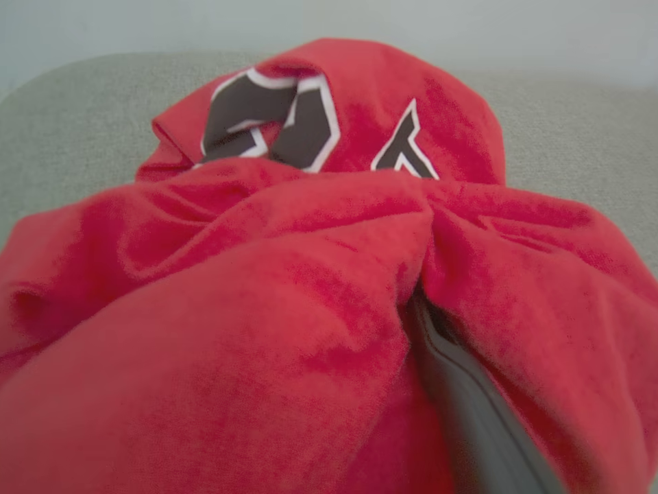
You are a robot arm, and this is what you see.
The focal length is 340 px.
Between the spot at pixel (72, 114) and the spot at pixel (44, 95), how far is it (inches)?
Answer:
1.3 in
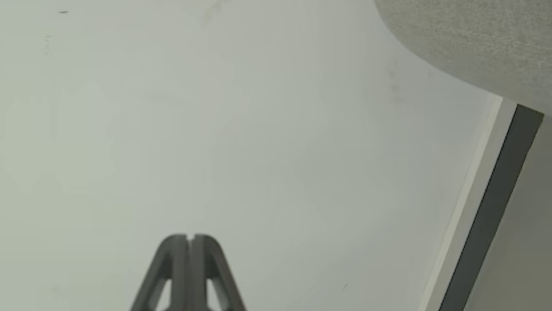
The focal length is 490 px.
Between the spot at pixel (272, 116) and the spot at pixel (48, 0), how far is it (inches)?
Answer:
11.1 in
